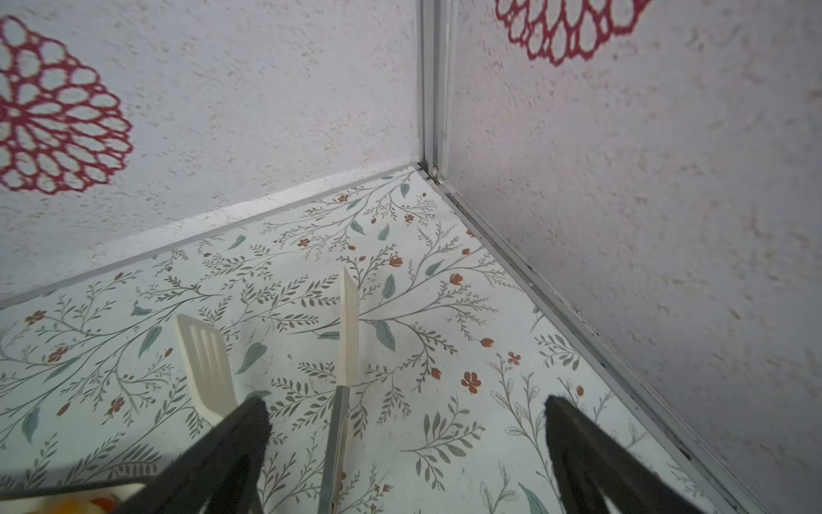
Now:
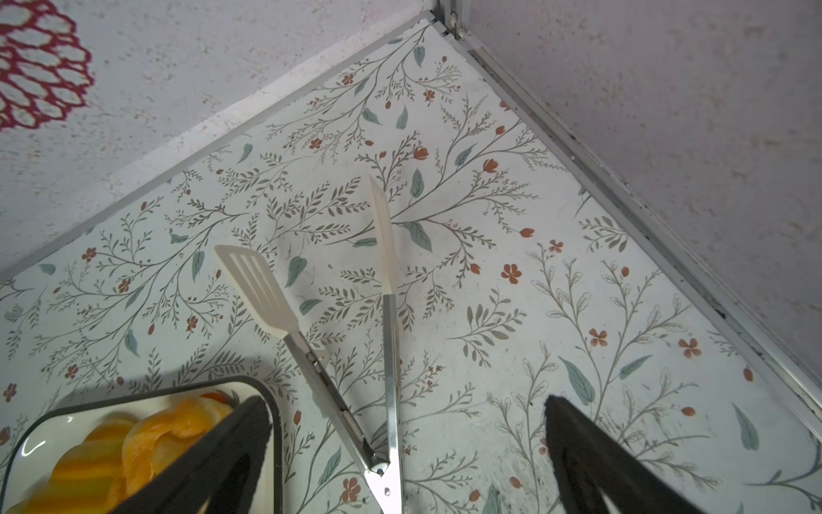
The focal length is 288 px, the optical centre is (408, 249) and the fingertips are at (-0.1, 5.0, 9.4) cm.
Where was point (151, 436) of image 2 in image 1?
out of view
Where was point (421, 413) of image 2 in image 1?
out of view
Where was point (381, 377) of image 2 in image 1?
[317, 494]
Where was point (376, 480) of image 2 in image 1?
out of view
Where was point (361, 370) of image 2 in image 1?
[297, 483]
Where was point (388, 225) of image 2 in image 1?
[355, 320]
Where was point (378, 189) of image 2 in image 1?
[352, 286]
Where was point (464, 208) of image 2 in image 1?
[430, 313]
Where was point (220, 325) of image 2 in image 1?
[148, 411]
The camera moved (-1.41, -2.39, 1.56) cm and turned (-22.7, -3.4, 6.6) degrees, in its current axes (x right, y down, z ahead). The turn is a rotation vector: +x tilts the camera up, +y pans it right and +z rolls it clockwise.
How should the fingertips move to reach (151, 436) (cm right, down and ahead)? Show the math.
Same point in image 1: out of view, so can't triangulate
Estimated depth ≈ 21.0 cm
Right of the camera ≈ -18.8 cm
Down from the camera ≈ 12.8 cm
Offset = (right, down, depth) − fingertips = (-18.8, 12.8, 21.0) − (-0.1, 5.0, 9.4) = (-18.7, 7.8, 11.6) cm
Between the fingers? no
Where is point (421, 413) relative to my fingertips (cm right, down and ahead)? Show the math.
Same point in image 1: out of view, so can't triangulate
Estimated depth ≈ 23.3 cm
Right of the camera ≈ 1.1 cm
Down from the camera ≈ 12.4 cm
Offset = (right, down, depth) − fingertips = (1.1, 12.4, 23.3) − (-0.1, 5.0, 9.4) = (1.2, 7.4, 13.9) cm
Between the fingers? no
